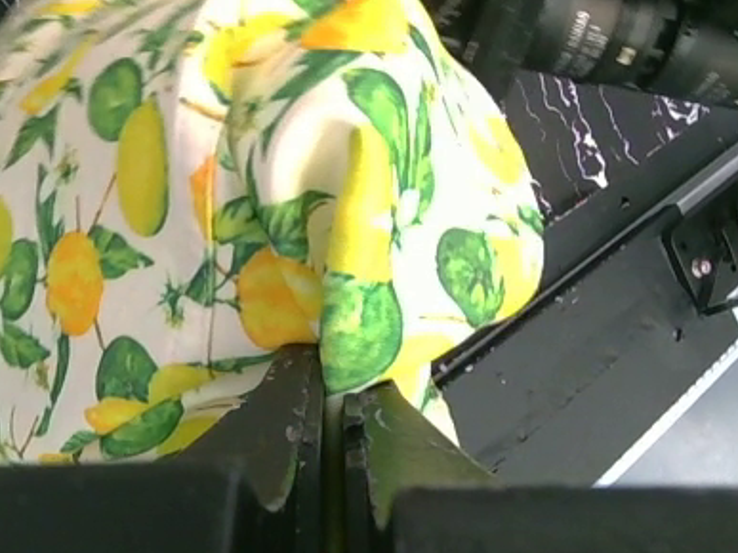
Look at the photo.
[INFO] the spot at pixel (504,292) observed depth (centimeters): 13.9
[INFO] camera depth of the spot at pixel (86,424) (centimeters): 14.8
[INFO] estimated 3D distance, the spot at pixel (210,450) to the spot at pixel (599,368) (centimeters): 46.2
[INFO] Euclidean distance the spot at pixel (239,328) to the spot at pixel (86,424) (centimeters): 4.4
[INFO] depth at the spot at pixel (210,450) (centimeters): 8.4
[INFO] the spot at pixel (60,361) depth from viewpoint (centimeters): 15.5
